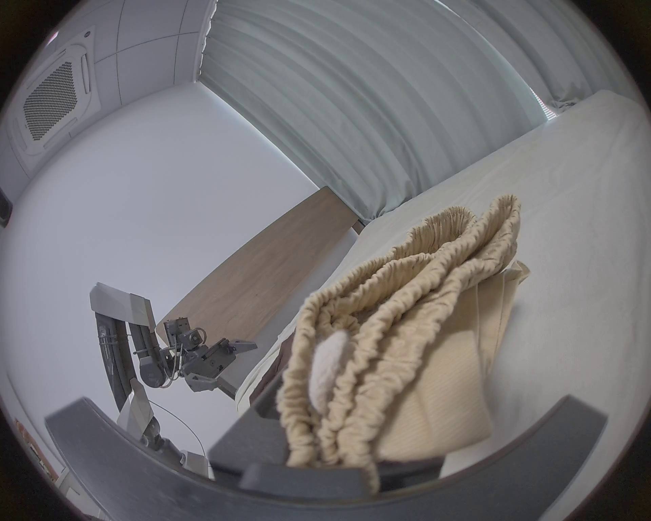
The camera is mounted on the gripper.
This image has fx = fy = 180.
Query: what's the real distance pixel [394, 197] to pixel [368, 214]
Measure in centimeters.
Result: 26.2 cm
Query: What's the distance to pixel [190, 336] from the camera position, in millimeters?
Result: 255 mm
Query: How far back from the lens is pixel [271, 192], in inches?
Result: 47.0 in
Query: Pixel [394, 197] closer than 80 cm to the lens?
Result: no
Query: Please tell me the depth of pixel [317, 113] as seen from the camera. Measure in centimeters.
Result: 100.4 cm
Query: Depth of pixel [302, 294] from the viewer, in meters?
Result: 1.038 m
